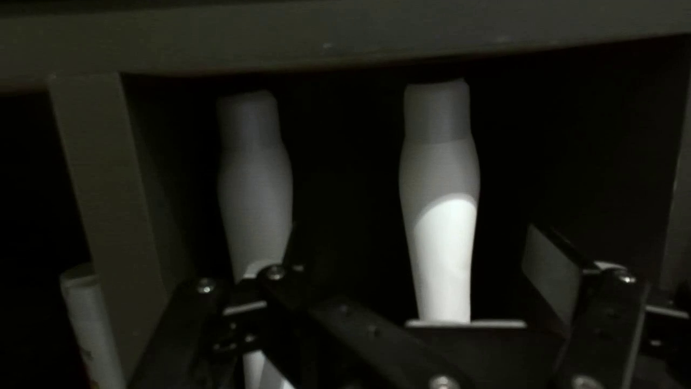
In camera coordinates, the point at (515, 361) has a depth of 9 cm.
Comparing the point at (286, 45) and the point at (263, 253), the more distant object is the point at (263, 253).
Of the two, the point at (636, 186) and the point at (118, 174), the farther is the point at (636, 186).
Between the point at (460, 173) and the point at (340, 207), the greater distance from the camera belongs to the point at (340, 207).
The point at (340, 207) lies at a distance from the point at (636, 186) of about 19 cm.
